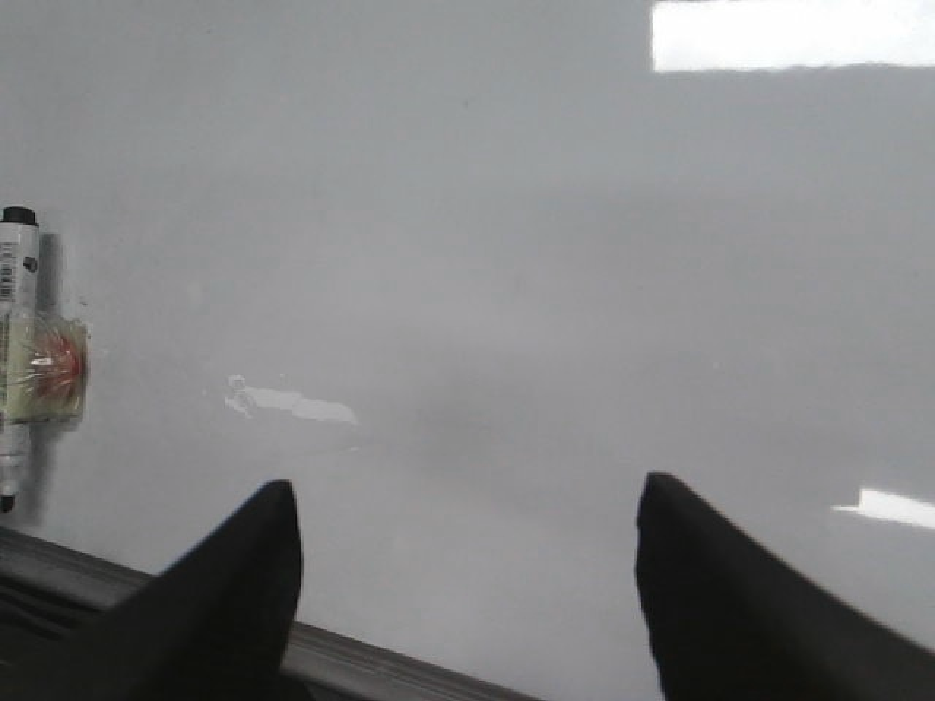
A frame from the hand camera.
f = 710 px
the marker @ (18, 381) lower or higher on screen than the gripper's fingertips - Higher
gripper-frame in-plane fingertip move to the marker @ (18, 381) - Left: 19.5 centimetres, down: 5.8 centimetres
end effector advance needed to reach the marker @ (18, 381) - 19.0 centimetres
